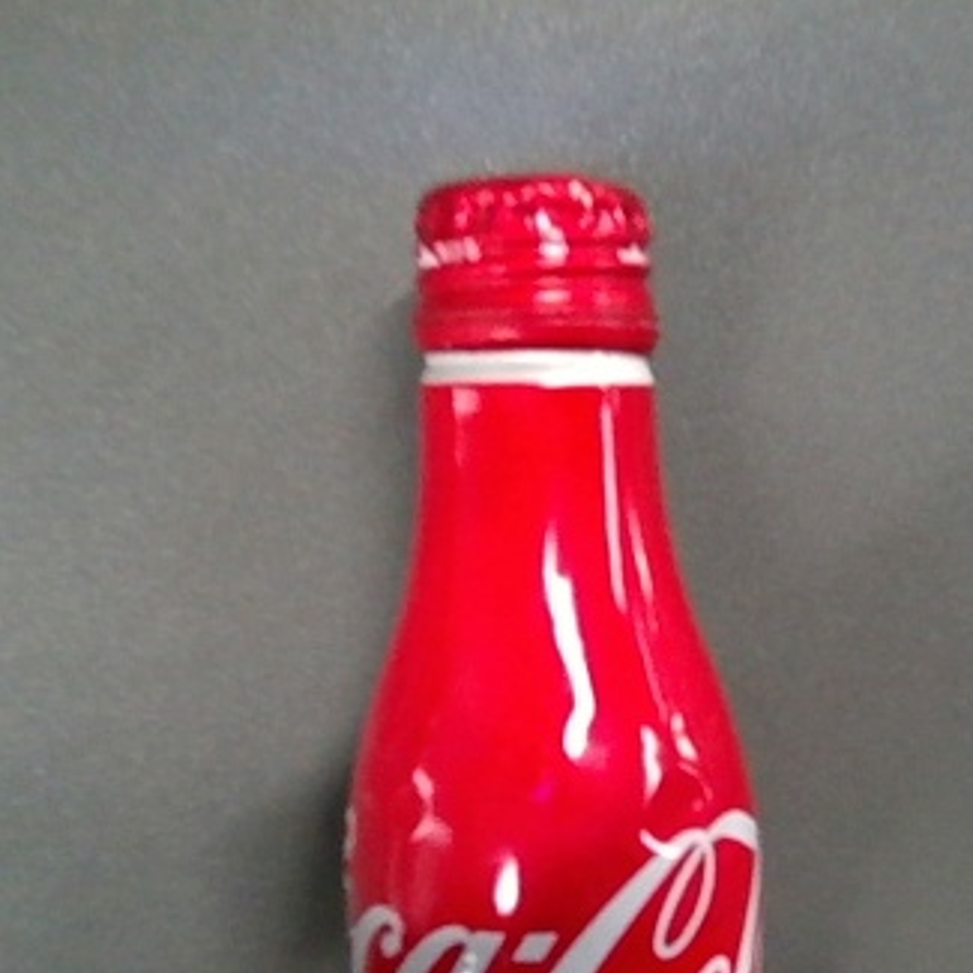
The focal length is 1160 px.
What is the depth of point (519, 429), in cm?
12.4
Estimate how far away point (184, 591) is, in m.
0.16
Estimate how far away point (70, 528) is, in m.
0.15
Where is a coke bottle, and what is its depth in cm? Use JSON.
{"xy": [555, 908], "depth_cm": 12.0}
